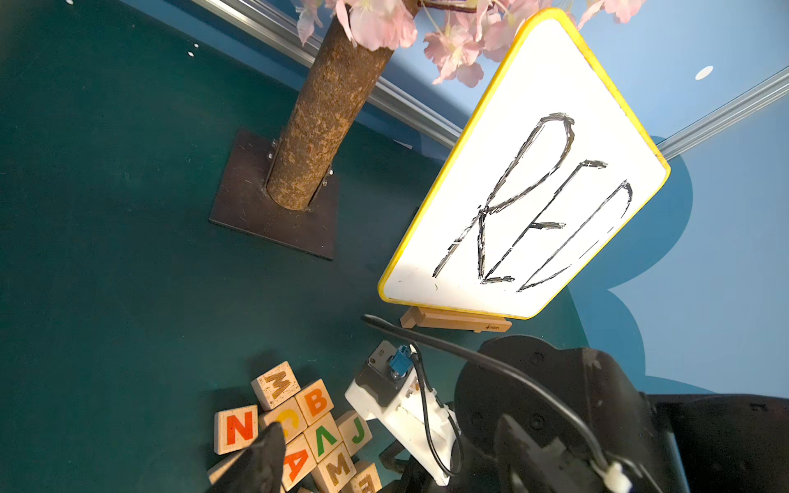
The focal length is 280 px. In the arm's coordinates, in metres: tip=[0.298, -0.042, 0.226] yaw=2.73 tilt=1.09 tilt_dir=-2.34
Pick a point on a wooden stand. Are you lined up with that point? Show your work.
Wooden stand: at (425, 317)
Spot straight below the gripper: (255, 431)
Error right in the picture: about 0.160 m
Error up in the picture: about 0.116 m
Picture right, in the arm's axes = (cos(yaw), sin(yaw)) = (cos(2.73), sin(2.73)) = (-0.916, 0.400)
Picture up, in the arm's axes = (-sin(yaw), cos(yaw)) = (-0.400, -0.916)
Move = error right * picture right + error up * picture up = 0.160 * (-0.916, 0.400) + 0.116 * (-0.400, -0.916) = (-0.193, -0.042) m
Target = tip + move = (0.298, -0.042) + (-0.193, -0.042) = (0.105, -0.084) m
Length of the move = sqrt((-0.193)^2 + (-0.042)^2) = 0.198 m
Lined up (within 0.02 m)? 0.198 >= 0.02, so no
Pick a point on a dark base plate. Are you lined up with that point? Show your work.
Dark base plate: at (245, 209)
Spot straight below the gripper: (255, 431)
Error right in the picture: about -0.060 m
Error up in the picture: about 0.207 m
Picture right, in the arm's axes = (cos(yaw), sin(yaw)) = (cos(2.73), sin(2.73)) = (-0.916, 0.400)
Picture up, in the arm's axes = (-sin(yaw), cos(yaw)) = (-0.400, -0.916)
Move = error right * picture right + error up * picture up = -0.060 * (-0.916, 0.400) + 0.207 * (-0.400, -0.916) = (-0.028, -0.214) m
Target = tip + move = (0.298, -0.042) + (-0.028, -0.214) = (0.270, -0.256) m
Length of the move = sqrt((-0.028)^2 + (-0.214)^2) = 0.216 m
Lined up (within 0.02 m)? 0.216 >= 0.02, so no
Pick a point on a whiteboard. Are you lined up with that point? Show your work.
Whiteboard: at (554, 167)
Spot straight below the gripper: (255, 431)
Error right in the picture: about 0.198 m
Error up in the picture: about 0.225 m
Picture right, in the arm's axes = (cos(yaw), sin(yaw)) = (cos(2.73), sin(2.73)) = (-0.916, 0.400)
Picture up, in the arm's axes = (-sin(yaw), cos(yaw)) = (-0.400, -0.916)
Move = error right * picture right + error up * picture up = 0.198 * (-0.916, 0.400) + 0.225 * (-0.400, -0.916) = (-0.271, -0.127) m
Target = tip + move = (0.298, -0.042) + (-0.271, -0.127) = (0.027, -0.169) m
Length of the move = sqrt((-0.271)^2 + (-0.127)^2) = 0.299 m
Lined up (within 0.02 m)? 0.299 >= 0.02, so no
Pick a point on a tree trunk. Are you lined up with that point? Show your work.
Tree trunk: at (346, 69)
Spot straight below the gripper: (255, 431)
Error right in the picture: about -0.022 m (as if seen from straight overhead; perspective puts the point's pixel right of the landing spot)
Error up in the picture: about 0.234 m
Picture right, in the arm's axes = (cos(yaw), sin(yaw)) = (cos(2.73), sin(2.73)) = (-0.916, 0.400)
Picture up, in the arm's axes = (-sin(yaw), cos(yaw)) = (-0.400, -0.916)
Move = error right * picture right + error up * picture up = -0.022 * (-0.916, 0.400) + 0.234 * (-0.400, -0.916) = (-0.073, -0.223) m
Target = tip + move = (0.298, -0.042) + (-0.073, -0.223) = (0.225, -0.265) m
Length of the move = sqrt((-0.073)^2 + (-0.223)^2) = 0.235 m
Lined up (within 0.02 m)? 0.235 >= 0.02, so no
